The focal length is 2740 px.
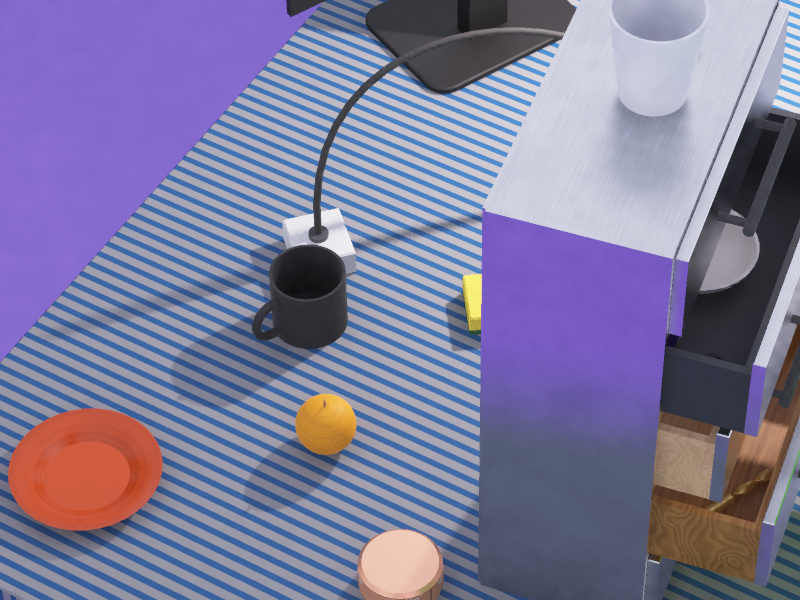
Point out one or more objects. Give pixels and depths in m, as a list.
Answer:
- mug (305,298): 2.987 m

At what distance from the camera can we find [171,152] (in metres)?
4.15

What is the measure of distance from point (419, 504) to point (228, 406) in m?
0.24

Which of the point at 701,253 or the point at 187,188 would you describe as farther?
the point at 187,188

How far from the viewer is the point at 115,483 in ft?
9.26

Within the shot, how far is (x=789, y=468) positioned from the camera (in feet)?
8.40

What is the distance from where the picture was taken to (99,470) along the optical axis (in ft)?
9.30

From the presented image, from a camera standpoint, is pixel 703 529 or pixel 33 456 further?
pixel 33 456

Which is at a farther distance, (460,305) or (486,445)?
(460,305)

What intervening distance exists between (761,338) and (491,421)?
0.28 metres

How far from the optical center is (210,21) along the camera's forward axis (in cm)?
434.0

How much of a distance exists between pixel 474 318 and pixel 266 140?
37.9 cm

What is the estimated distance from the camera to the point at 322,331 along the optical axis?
2927 mm

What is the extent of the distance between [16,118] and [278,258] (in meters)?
1.37

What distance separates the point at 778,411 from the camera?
107.41 inches

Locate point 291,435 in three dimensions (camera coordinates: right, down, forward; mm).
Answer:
(-113, 142, 2867)

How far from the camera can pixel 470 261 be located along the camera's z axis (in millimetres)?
3025

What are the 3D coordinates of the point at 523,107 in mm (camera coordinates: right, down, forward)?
(143, -223, 3183)
